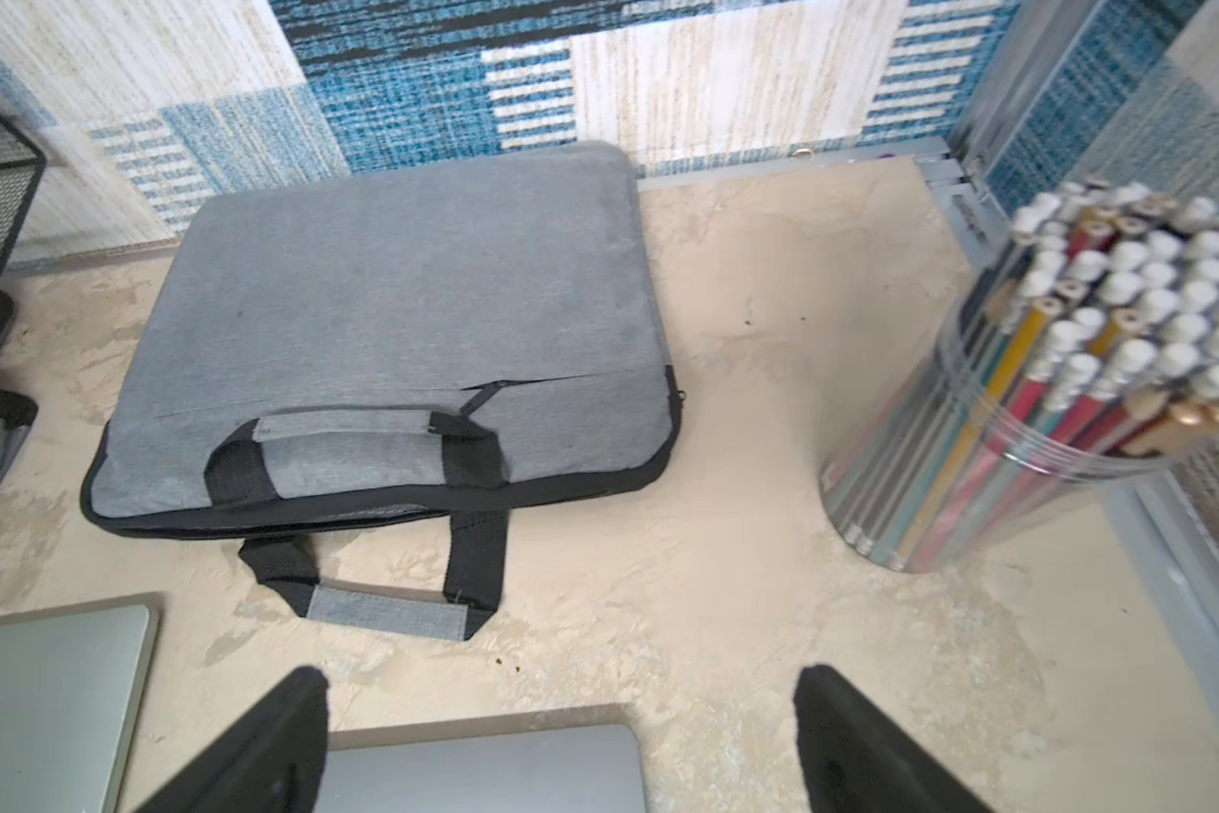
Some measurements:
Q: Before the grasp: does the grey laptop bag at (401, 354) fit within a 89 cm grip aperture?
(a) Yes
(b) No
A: a
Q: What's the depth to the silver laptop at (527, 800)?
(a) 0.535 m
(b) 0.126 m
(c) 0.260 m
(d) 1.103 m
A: c
